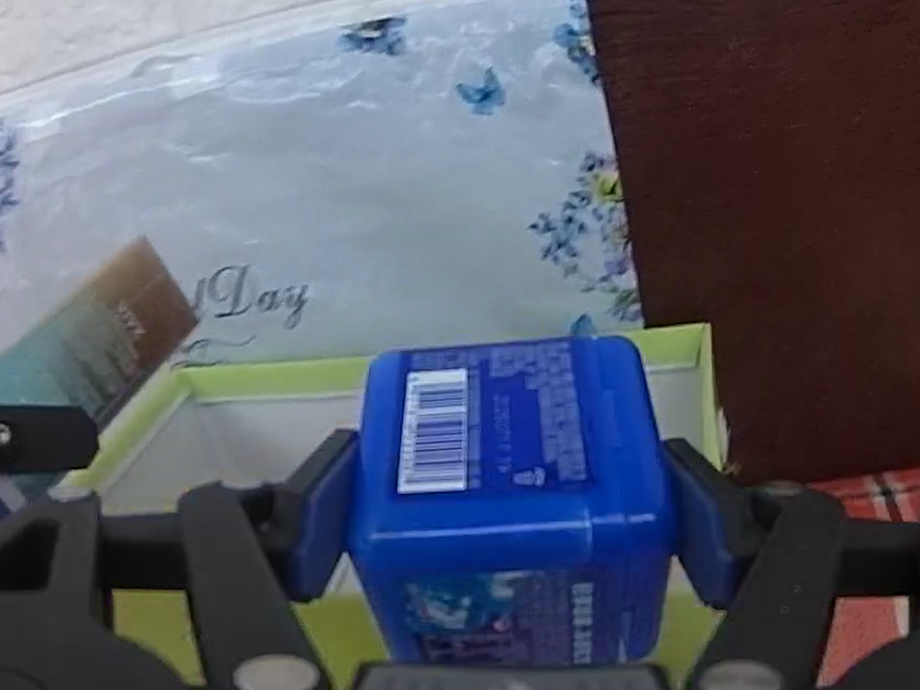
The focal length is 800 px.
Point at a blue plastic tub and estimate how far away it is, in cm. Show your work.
Location: (514, 497)
Edges: (353, 507), (669, 499)
Span in pixels = sqrt((669 - 353)^2 + (507 - 499)^2) = 316 px
Physical span: about 4.7 cm
Distance = focal length * physical span / span in pixels = 800 * 4.7 / 316 = 11.9 cm
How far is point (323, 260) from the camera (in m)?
0.37
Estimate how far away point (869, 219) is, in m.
0.32
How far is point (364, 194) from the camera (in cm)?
35.6
